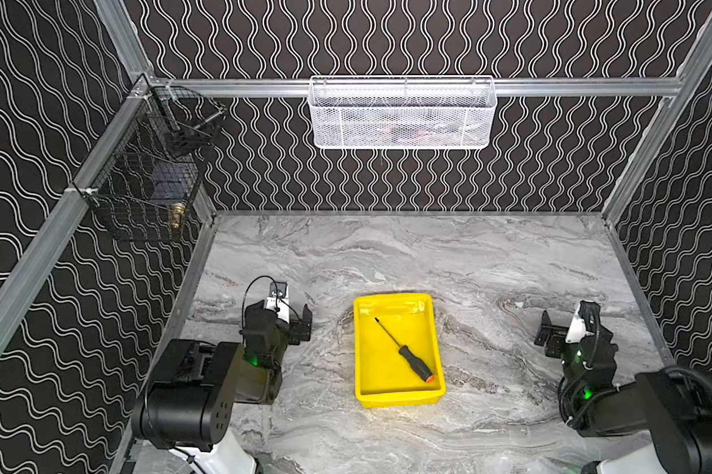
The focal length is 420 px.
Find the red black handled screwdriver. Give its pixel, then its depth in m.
(414, 363), 0.918 m
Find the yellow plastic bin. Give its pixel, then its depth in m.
(397, 356), 0.944 m
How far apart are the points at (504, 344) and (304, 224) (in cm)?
63.3
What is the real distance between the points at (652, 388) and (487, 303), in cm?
54.0
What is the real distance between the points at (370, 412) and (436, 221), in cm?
57.2
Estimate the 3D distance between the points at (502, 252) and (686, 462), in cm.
72.4
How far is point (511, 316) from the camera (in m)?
1.020
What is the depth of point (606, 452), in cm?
82.9
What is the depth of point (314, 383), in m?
0.913
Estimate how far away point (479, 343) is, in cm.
97.2
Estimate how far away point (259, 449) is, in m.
0.830
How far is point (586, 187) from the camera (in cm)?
120.4
